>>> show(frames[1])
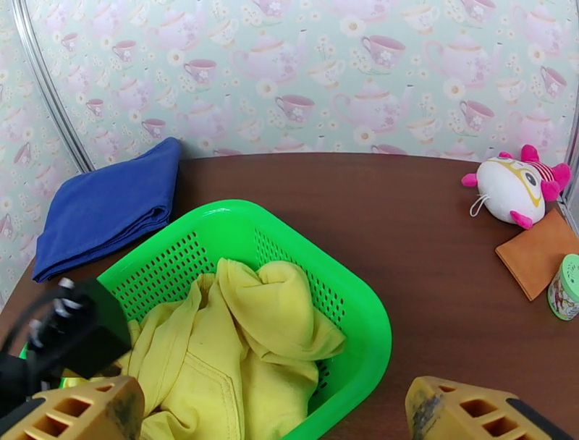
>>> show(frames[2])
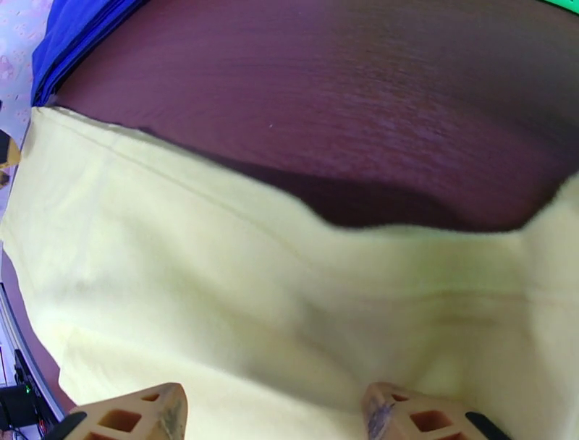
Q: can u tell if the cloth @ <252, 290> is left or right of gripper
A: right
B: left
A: B: left
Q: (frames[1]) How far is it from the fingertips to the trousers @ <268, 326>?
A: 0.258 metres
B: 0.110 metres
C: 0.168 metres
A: C: 0.168 metres
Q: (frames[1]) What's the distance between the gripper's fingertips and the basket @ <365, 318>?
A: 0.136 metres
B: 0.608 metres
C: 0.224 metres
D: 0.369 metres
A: A: 0.136 metres
